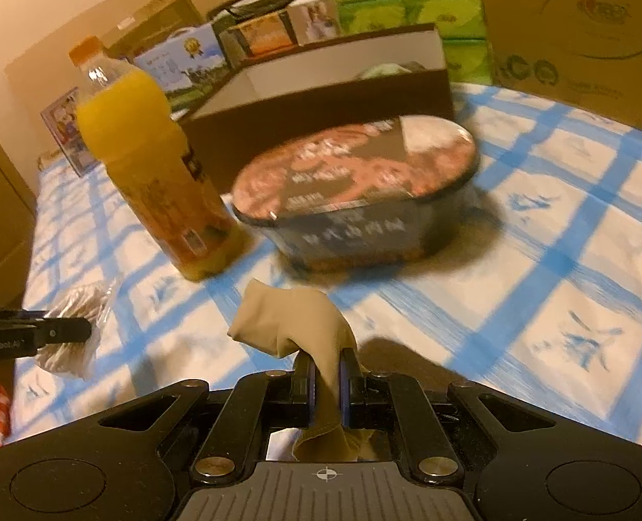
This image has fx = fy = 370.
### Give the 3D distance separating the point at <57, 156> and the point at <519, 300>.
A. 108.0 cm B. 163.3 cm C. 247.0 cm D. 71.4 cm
B. 163.3 cm

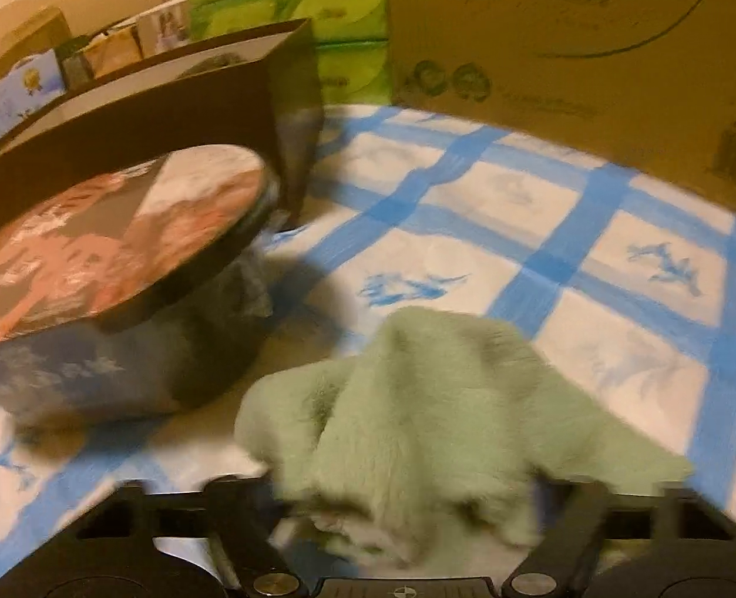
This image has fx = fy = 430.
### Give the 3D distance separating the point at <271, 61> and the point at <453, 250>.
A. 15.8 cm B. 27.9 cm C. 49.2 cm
A. 15.8 cm

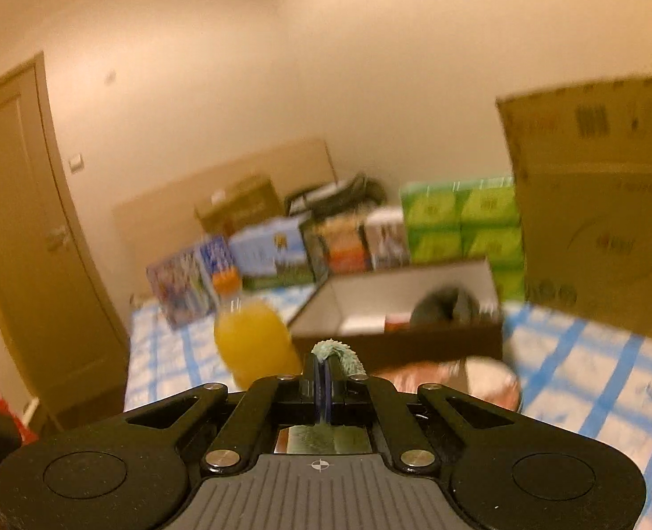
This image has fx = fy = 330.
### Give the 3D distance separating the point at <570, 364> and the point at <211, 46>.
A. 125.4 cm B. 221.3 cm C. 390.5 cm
B. 221.3 cm

